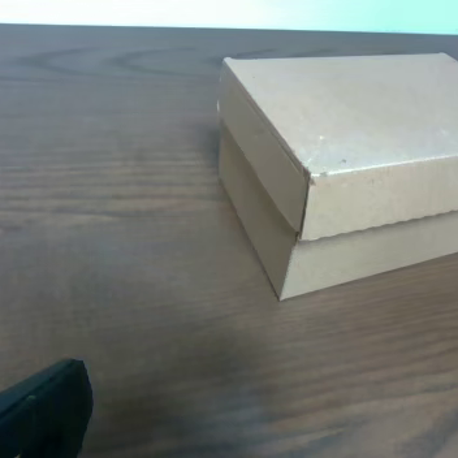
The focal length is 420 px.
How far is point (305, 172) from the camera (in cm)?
20.4
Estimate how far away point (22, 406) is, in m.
0.072
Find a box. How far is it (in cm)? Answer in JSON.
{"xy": [387, 156], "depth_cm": 21.9}
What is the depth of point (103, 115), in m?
0.388
